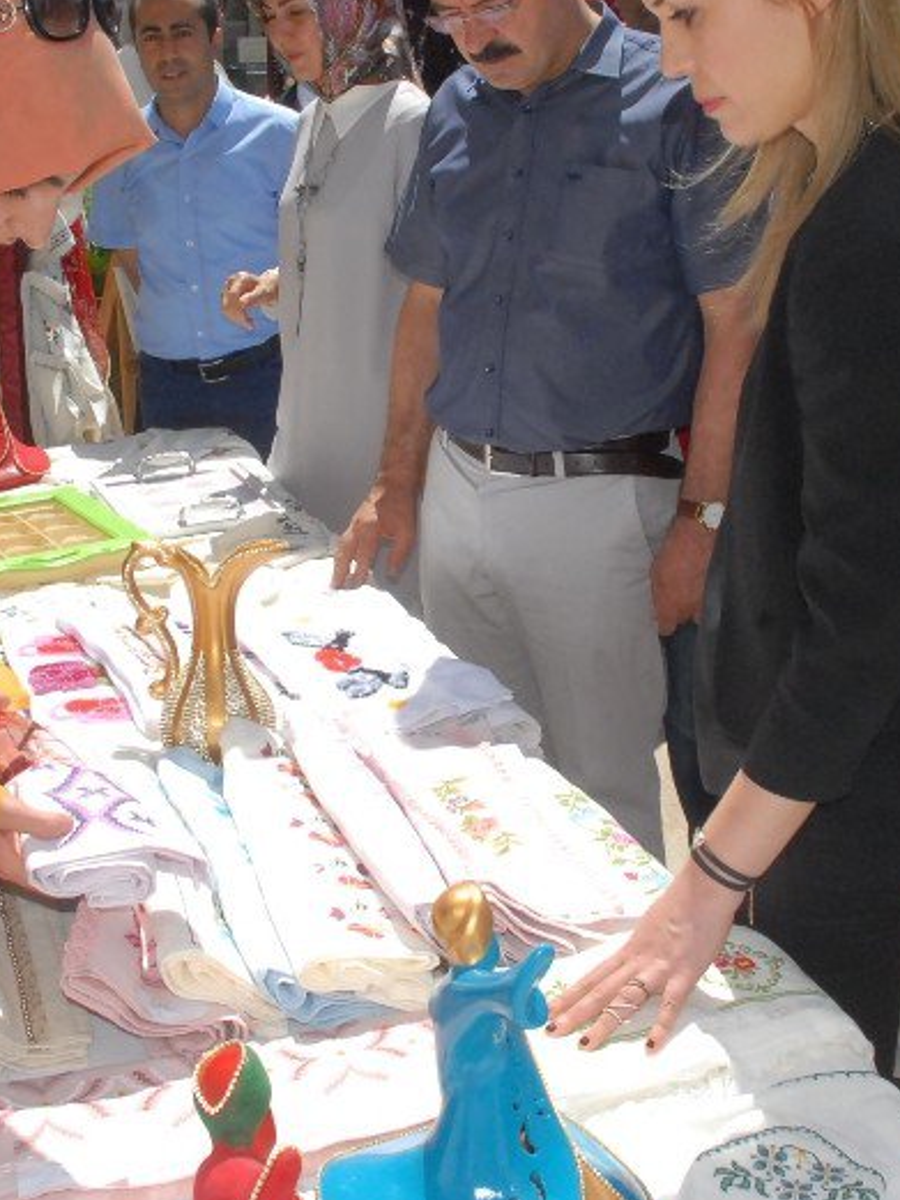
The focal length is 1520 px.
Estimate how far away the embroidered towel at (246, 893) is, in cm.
143.7
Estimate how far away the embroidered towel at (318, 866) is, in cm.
145.1
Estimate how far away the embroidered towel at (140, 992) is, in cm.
138.7
